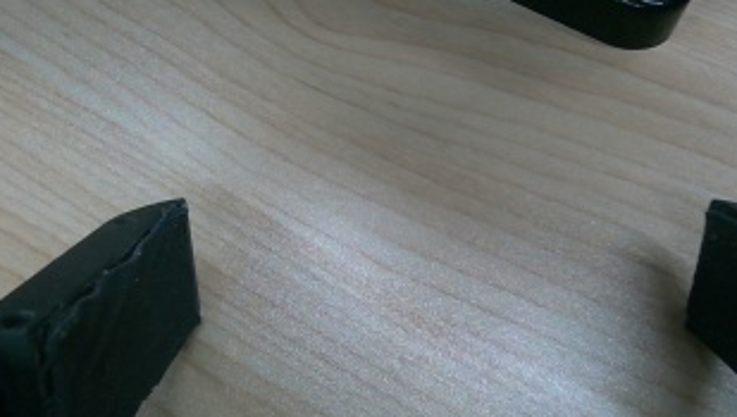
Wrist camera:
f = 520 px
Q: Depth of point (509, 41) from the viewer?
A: 0.12 m
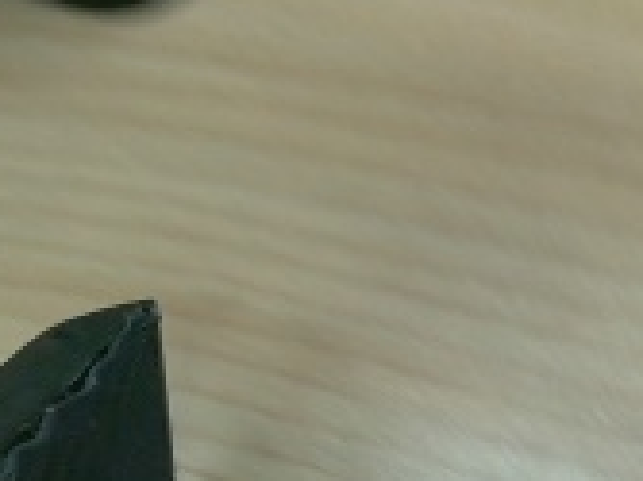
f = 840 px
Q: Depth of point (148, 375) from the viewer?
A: 0.09 m
